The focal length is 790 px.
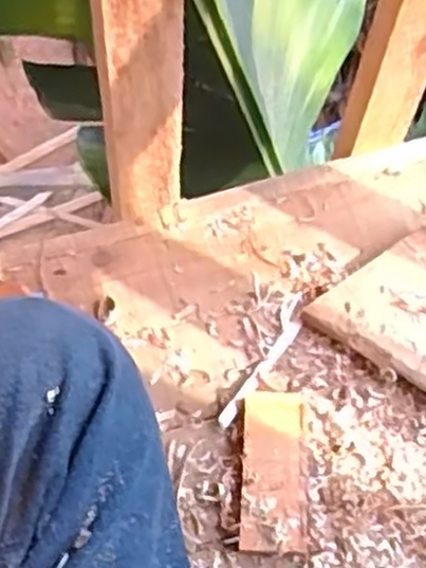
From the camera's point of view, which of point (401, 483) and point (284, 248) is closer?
point (401, 483)

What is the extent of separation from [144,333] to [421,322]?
0.212 meters

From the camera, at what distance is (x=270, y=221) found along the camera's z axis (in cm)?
67.5

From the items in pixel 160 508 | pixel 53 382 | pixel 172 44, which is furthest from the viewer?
pixel 172 44

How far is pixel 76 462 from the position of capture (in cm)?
33.3

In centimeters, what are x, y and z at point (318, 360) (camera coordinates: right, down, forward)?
(8.1, 6.0, 61.3)

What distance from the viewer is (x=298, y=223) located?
0.677 meters

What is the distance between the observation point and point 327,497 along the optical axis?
556 millimetres

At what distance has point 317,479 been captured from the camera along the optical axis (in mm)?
561

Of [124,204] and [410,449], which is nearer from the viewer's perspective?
[410,449]

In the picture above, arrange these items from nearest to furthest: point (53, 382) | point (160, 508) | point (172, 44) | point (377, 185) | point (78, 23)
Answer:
point (53, 382) < point (160, 508) < point (172, 44) < point (377, 185) < point (78, 23)

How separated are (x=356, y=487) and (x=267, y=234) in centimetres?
22.4

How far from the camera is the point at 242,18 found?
3.160 ft

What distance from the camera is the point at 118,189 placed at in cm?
65.3

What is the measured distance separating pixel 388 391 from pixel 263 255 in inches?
5.97

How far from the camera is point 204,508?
548 millimetres

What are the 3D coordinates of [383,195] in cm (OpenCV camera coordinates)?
(14.2, -7.0, 69.6)

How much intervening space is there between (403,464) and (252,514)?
0.394ft

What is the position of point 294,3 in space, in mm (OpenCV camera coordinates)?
(112, -383, 1212)

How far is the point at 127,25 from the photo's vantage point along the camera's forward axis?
1.704 feet

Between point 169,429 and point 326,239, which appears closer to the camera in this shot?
point 169,429

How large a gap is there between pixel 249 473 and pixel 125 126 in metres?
0.262

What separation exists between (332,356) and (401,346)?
0.052 metres
